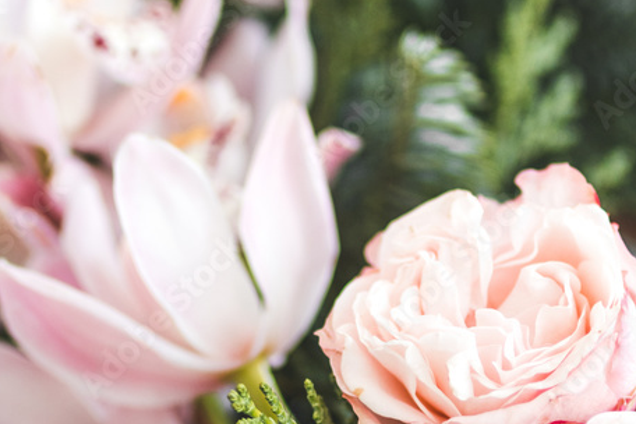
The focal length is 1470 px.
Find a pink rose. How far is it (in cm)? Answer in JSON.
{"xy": [490, 324], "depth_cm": 26.4}
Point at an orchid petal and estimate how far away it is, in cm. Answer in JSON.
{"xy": [288, 225], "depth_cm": 31.3}
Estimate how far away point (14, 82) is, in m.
0.334
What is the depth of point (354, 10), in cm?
39.6
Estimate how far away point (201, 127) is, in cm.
36.5
